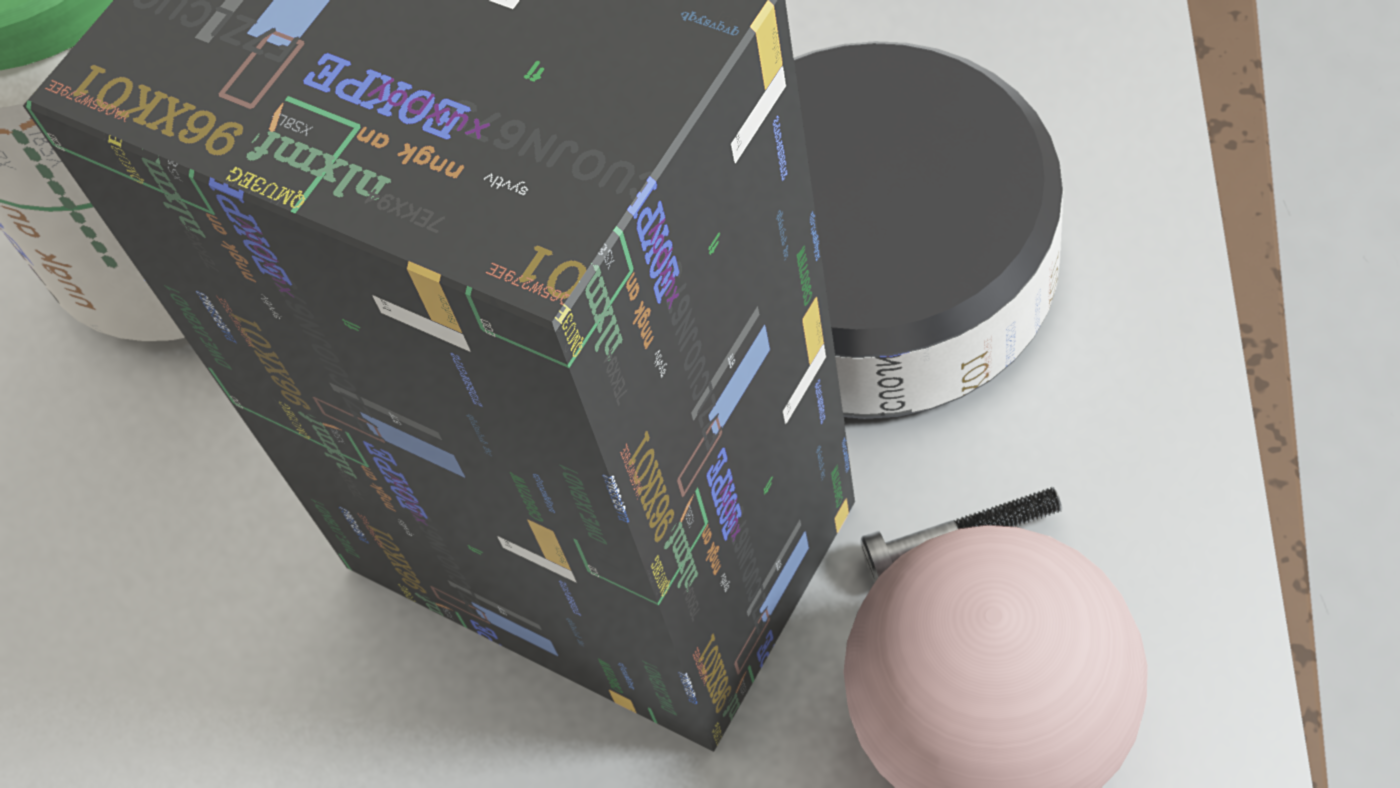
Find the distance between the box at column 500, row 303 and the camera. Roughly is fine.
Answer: In camera coordinates, the box at column 500, row 303 has a depth of 10 in.
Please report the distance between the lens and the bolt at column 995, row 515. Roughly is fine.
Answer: The bolt at column 995, row 515 sits 16 in from the camera.
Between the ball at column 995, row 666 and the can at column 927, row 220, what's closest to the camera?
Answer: Comparing the ball at column 995, row 666 and the can at column 927, row 220, the smaller distance from the camera belongs to the ball.
